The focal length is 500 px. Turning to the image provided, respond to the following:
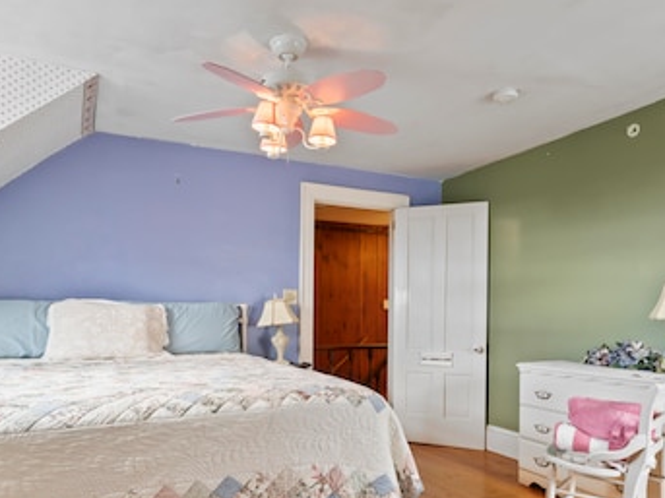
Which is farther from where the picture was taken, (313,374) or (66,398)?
(313,374)

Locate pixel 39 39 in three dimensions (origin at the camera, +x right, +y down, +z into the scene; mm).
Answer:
(-1329, -923, 2397)

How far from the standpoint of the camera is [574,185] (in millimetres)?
3569

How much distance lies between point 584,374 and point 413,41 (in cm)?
197

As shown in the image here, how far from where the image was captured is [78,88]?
2743 millimetres

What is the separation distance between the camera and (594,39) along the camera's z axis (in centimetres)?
243

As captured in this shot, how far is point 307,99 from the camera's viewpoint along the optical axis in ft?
7.52

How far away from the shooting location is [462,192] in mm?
4577

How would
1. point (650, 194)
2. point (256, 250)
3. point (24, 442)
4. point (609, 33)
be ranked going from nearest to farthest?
1. point (24, 442)
2. point (609, 33)
3. point (650, 194)
4. point (256, 250)

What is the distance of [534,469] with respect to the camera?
298cm

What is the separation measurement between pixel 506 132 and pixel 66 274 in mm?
3176

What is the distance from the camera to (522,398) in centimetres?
312

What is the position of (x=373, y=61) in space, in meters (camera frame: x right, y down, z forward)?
(0.20, -0.89, 2.57)

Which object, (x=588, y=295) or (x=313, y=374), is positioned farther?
(x=588, y=295)

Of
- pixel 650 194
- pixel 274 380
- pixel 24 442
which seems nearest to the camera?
pixel 24 442

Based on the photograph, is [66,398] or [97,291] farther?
[97,291]

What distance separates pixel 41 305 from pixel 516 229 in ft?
11.2

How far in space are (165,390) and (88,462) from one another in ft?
1.14

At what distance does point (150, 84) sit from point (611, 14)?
88.9 inches

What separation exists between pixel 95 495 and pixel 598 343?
120 inches

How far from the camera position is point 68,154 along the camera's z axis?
348 cm

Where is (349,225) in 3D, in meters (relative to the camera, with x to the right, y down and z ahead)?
(0.21, -0.25, 6.44)

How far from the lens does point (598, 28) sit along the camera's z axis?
2.34m
